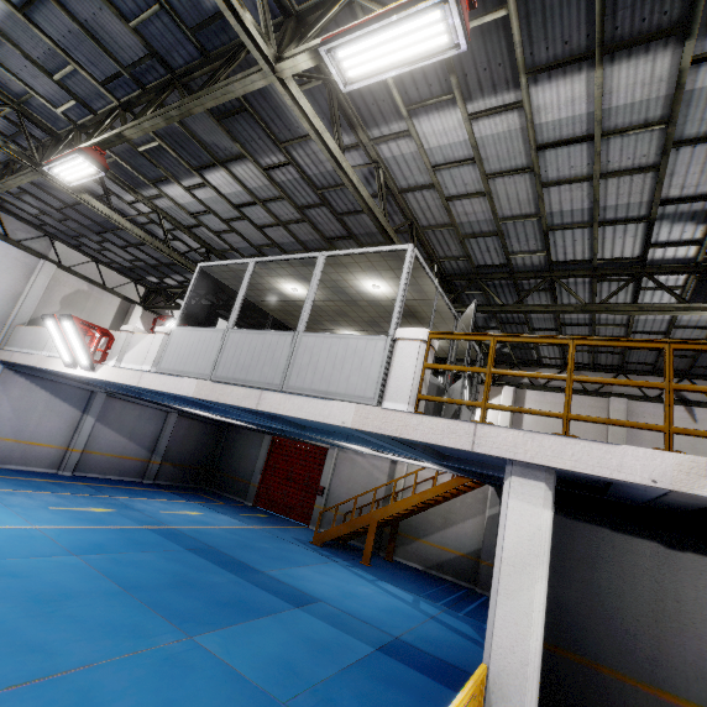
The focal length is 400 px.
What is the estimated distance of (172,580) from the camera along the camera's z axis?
876 cm

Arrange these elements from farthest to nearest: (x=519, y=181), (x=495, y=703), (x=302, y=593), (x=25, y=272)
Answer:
(x=25, y=272) > (x=302, y=593) > (x=519, y=181) > (x=495, y=703)

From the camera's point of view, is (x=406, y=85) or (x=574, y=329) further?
(x=574, y=329)

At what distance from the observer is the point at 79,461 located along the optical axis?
17.5m

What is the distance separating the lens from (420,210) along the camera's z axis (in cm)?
920

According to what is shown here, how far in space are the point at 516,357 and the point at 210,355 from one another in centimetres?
1305

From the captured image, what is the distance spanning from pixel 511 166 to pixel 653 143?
2.14 meters

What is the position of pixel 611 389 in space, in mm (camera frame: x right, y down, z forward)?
(9925, 1374, 15436)

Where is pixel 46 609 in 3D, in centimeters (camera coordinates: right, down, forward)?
(-484, 403, 630)

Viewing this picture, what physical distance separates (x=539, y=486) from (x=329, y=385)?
3476mm

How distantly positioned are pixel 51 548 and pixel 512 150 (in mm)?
12510

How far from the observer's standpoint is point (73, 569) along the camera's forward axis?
26.3 feet

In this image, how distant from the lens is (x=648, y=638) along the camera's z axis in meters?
6.85

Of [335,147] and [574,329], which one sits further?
[574,329]

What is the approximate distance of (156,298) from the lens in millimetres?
19989

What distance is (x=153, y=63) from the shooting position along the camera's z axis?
22.9ft

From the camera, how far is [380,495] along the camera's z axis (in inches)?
722

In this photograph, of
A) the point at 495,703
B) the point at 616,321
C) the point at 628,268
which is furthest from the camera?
the point at 616,321

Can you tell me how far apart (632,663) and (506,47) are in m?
9.88

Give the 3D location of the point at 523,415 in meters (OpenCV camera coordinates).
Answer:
(7.04, 2.56, 16.61)

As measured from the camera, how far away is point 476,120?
261 inches

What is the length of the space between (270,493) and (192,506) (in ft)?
15.7
